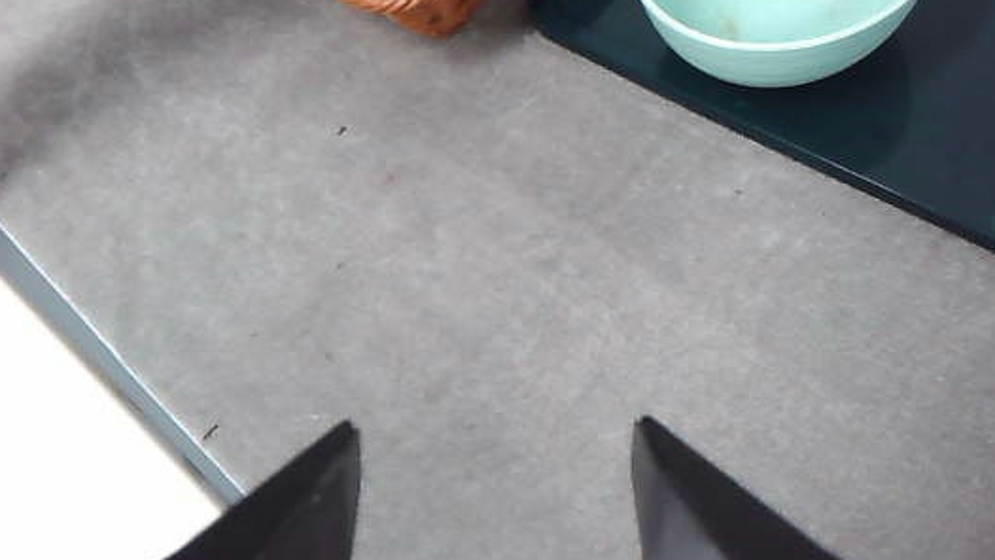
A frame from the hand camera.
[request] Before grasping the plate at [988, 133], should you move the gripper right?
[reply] Yes
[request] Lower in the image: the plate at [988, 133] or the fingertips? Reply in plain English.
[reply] The fingertips are lower in the image.
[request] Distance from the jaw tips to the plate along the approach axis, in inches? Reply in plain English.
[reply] Around 8.9 in to go.
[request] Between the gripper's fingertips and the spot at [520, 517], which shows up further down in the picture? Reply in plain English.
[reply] The spot at [520, 517] is further down in the picture.
